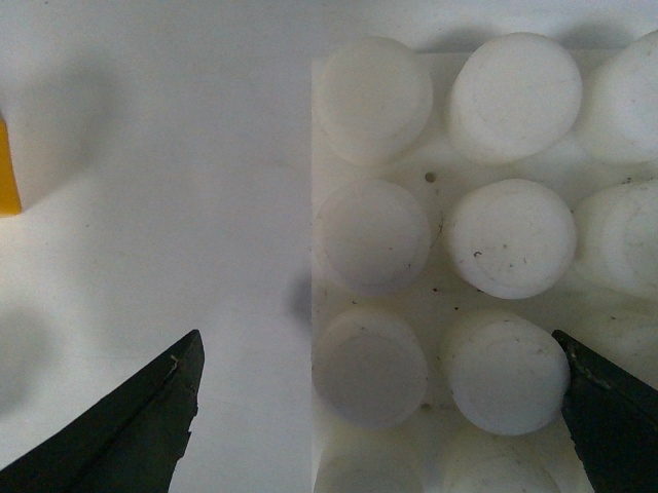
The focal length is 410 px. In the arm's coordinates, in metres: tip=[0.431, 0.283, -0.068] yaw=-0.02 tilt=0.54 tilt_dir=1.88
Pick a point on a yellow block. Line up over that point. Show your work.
Yellow block: pixel (9, 169)
Where the gripper would land: (361, 343)
Error right in the image: about -0.120 m
Error up in the image: about 0.048 m
Image right, in the arm's axes = (cos(yaw), sin(yaw)) = (cos(-0.02), sin(-0.02)) = (1.000, -0.020)
Image up, in the arm's axes = (-sin(yaw), cos(yaw)) = (0.020, 1.000)
Move = error right * image right + error up * image up = -0.120 * (1.000, -0.020) + 0.048 * (0.020, 1.000) = (-0.119, 0.050) m
Goal = tip + move = (0.431, 0.283) + (-0.119, 0.050) = (0.312, 0.333) m
Distance to move = sqrt((-0.119)^2 + 0.050^2) = 0.129 m
Lined up already (within 0.02 m)? 0.129 >= 0.02, so no
